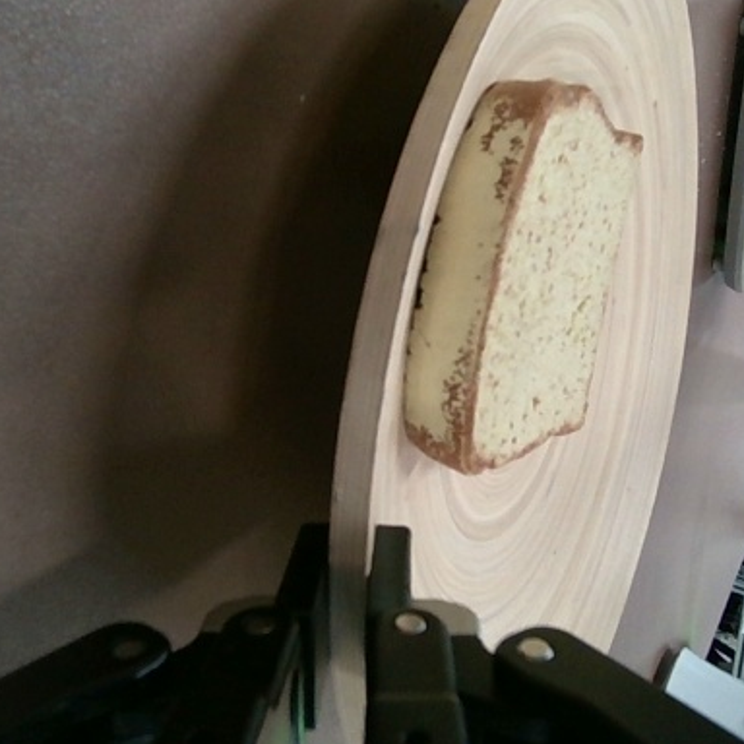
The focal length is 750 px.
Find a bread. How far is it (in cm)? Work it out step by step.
Location: (524, 243)
Opposite edges: (475, 472), (559, 84)
Size in the image = √((559 − 475)² + (472 − 84)²) = 397 px
Physical size ≈ 9.2 cm
Depth = focal length × physical size / size in the image = 750 × 9.2 / 397 = 17.4 cm
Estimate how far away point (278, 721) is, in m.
0.10
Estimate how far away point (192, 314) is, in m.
0.16
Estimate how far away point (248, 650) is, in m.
0.11
